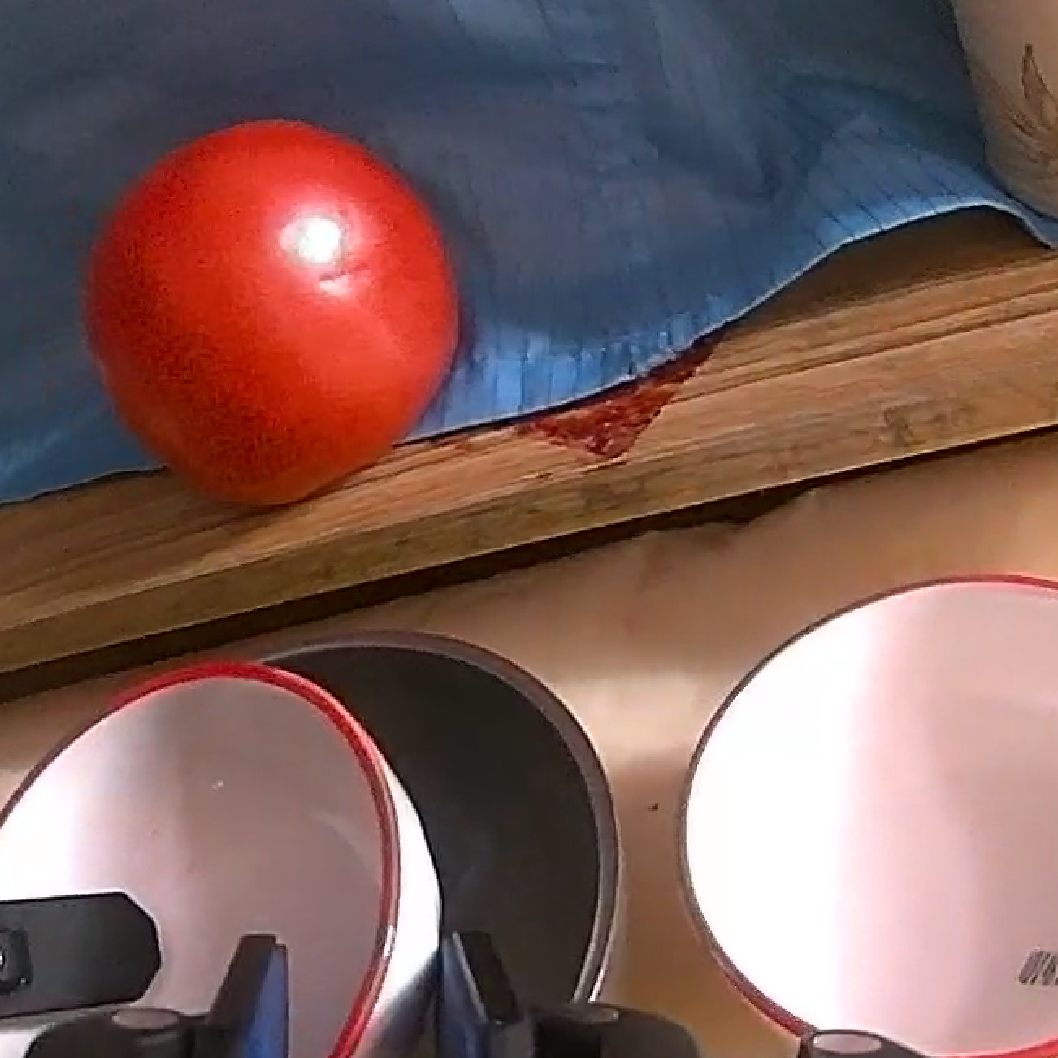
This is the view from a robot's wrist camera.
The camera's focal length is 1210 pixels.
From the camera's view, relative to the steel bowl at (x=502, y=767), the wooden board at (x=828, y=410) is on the right.
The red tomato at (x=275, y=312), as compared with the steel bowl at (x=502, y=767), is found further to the left in the image.
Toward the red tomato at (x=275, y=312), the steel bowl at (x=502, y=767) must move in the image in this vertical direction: up.
